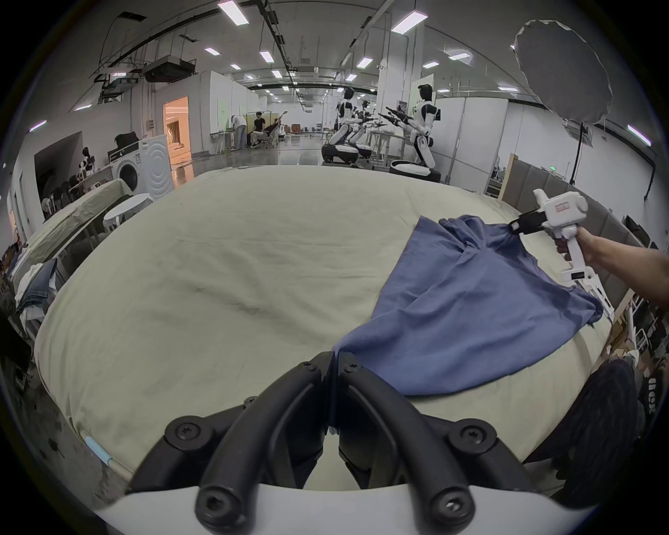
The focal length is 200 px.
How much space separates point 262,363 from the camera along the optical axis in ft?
0.54

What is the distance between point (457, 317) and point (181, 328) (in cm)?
31.8

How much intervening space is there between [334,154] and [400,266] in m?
3.79

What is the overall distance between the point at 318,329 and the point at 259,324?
65 millimetres

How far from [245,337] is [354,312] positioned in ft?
0.41

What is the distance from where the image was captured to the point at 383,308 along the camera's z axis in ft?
0.74

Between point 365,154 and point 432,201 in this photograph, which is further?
point 365,154

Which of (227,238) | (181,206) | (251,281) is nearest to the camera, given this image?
(251,281)

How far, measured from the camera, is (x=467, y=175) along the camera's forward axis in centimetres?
257.4

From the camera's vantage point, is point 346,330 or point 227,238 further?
point 227,238

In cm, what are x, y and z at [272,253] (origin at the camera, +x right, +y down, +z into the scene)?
(-10.0, -2.4, 30.6)

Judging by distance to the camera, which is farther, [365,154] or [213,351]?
[365,154]

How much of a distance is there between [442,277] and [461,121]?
3.94 metres

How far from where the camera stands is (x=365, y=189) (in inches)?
25.29

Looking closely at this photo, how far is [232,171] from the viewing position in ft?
2.77

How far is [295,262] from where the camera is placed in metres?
0.29

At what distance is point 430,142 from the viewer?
2.21 metres

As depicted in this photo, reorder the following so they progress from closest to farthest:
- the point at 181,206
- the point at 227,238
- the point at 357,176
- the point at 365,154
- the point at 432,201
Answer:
the point at 227,238 < the point at 181,206 < the point at 432,201 < the point at 357,176 < the point at 365,154

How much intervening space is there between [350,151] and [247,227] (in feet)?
12.33

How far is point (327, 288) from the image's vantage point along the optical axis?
10.05 inches

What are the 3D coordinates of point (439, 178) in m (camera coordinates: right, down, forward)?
(1.481, -1.280, 2.376)

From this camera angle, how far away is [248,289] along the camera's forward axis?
0.786ft

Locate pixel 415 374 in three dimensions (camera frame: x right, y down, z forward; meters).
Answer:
(0.070, 0.092, 0.147)
